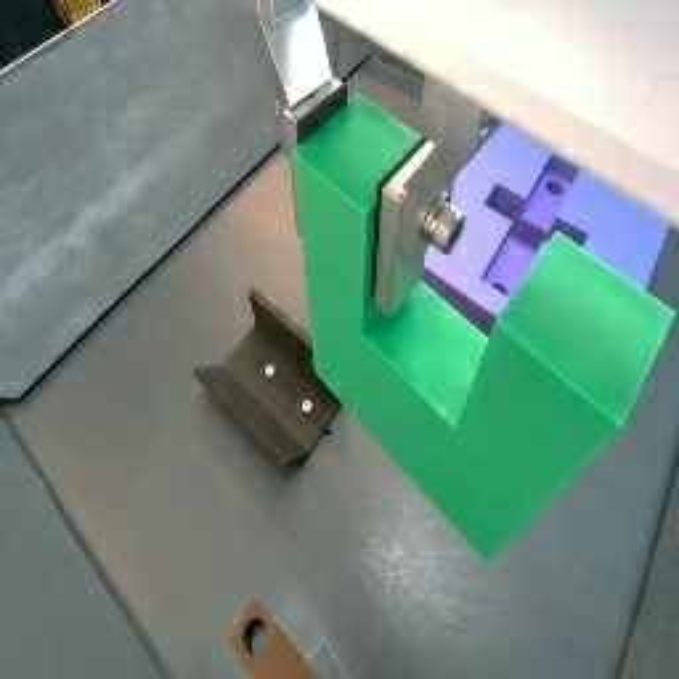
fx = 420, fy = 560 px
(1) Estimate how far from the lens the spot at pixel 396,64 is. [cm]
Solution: 66.5cm
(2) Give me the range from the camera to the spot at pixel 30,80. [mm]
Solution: 436mm
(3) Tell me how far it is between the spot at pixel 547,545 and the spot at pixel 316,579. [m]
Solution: 0.198m
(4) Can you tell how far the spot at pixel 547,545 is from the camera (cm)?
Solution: 35.1cm
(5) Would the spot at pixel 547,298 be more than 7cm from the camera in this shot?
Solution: yes
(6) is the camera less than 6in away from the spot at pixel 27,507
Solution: no
